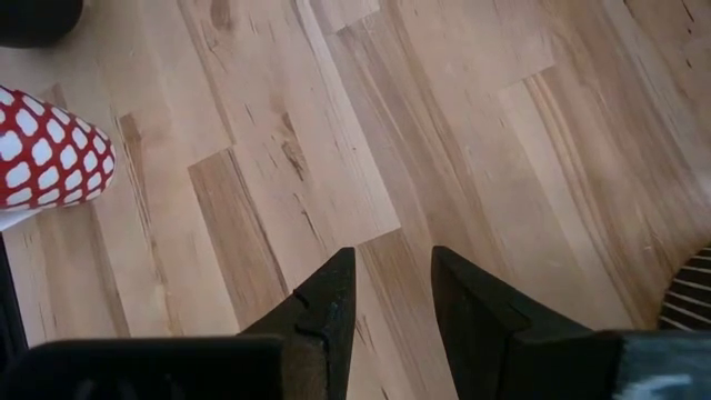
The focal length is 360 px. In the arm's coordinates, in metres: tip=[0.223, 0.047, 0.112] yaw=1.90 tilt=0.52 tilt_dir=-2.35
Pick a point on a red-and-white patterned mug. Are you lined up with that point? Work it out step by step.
Red-and-white patterned mug: at (58, 151)
Going straight down, the gripper lands at: (430, 251)
Offset right in the picture ≈ -0.232 m
Offset up in the picture ≈ 0.063 m
Picture right, in the arm's axes = (cos(yaw), sin(yaw)) = (cos(1.90), sin(1.90)) = (-0.323, 0.946)
Picture up, in the arm's axes = (-sin(yaw), cos(yaw)) = (-0.946, -0.323)
Move = offset right × picture right + offset up × picture up = -0.232 × (-0.323, 0.946) + 0.063 × (-0.946, -0.323) = (0.015, -0.240) m
Goal = tip + move = (0.223, 0.047) + (0.015, -0.240) = (0.238, -0.193) m
Length of the move = √(0.015² + (-0.240)²) = 0.240 m
Lined up (within 0.02 m)? 0.240 ≥ 0.02, so no
